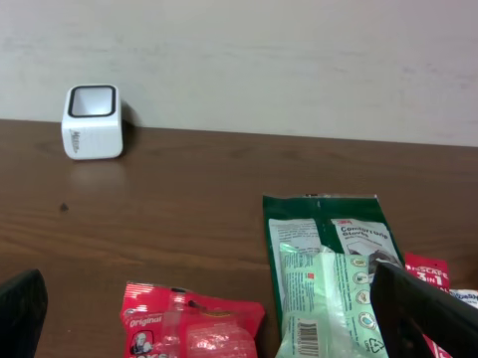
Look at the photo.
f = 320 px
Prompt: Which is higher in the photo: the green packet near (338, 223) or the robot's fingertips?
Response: the green packet near (338, 223)

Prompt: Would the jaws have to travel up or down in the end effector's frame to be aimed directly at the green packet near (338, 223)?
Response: down

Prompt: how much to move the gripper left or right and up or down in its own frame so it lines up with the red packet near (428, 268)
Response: 7.6 in to the right, then 4.5 in down

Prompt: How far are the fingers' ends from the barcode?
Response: 7.0 in

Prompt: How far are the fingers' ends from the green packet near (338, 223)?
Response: 11.8 in

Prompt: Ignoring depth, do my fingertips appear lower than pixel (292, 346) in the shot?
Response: no

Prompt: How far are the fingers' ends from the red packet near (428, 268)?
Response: 10.5 in

